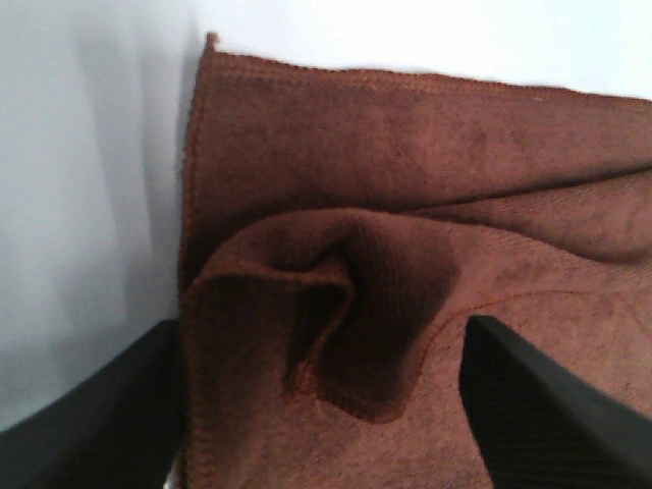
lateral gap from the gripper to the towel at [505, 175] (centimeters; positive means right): +6.7
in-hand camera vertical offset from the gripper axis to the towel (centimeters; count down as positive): -2.3
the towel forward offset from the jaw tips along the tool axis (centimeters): 7.4
